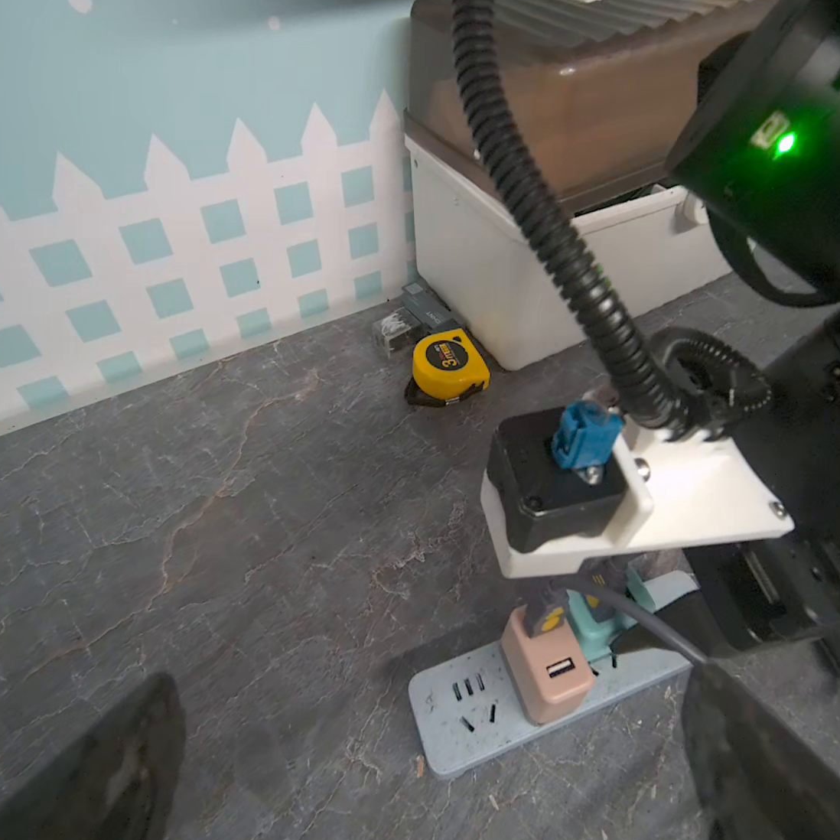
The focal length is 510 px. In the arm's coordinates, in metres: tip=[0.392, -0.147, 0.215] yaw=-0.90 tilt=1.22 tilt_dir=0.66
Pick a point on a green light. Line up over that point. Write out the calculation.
Green light: pixel (786, 142)
Spot straight below the gripper: (424, 838)
Error right in the picture ≈ 0.076 m
Error up in the picture ≈ 0.085 m
Picture right, in the arm's axes = (cos(yaw), sin(yaw)) = (cos(-0.90), sin(-0.90)) = (0.622, -0.783)
Picture up, in the arm's axes = (-sin(yaw), cos(yaw)) = (0.783, 0.622)
Move = error right × picture right + error up × picture up = 0.076 × (0.622, -0.783) + 0.085 × (0.783, 0.622) = (0.114, -0.007) m
Target = tip + move = (0.392, -0.147) + (0.114, -0.007) = (0.506, -0.154) m
Distance to move = √(0.114² + (-0.007)²) = 0.114 m
Lined up before the move (within 0.02 m)? 0.114 ≥ 0.02, so no
